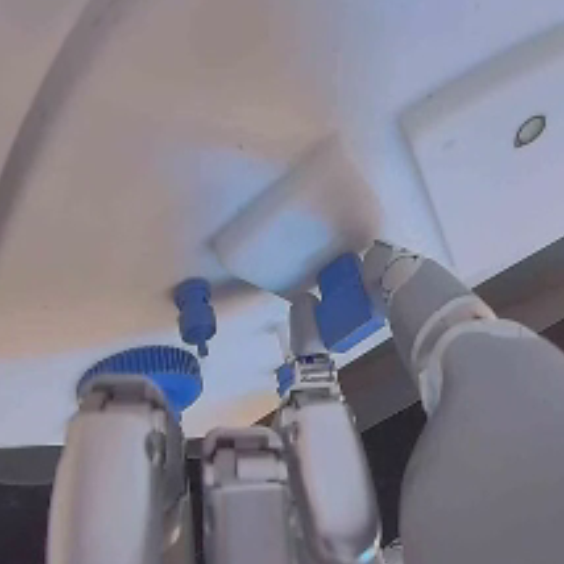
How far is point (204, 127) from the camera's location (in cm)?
8.8

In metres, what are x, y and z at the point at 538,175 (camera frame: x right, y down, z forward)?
(0.100, -0.041, 0.120)

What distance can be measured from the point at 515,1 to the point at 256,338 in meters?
0.162

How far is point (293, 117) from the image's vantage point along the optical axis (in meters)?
0.093

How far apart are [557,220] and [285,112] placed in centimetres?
15.9

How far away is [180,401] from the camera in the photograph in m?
0.170

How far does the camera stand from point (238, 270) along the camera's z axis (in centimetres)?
12.5

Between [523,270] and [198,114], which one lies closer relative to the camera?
[198,114]

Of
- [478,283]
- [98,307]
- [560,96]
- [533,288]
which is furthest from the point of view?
[533,288]

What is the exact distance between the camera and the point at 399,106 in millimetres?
96

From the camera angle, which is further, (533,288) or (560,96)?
(533,288)

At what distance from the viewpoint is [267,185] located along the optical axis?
0.359 ft

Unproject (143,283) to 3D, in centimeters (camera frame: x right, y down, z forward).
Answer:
(-4.9, -0.1, 12.7)

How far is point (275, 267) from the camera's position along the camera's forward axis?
0.430ft

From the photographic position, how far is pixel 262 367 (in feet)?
0.740

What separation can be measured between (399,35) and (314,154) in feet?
0.117

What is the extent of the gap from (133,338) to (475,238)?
0.516 ft

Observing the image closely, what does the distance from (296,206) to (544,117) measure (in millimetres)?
86

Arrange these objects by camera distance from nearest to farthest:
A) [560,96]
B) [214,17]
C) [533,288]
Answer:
[214,17] → [560,96] → [533,288]

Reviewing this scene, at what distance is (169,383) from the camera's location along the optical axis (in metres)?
0.161

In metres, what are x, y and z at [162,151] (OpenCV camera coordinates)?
(-0.031, -0.026, 0.089)

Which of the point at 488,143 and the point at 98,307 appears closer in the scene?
the point at 488,143

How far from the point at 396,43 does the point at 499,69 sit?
3.3 cm
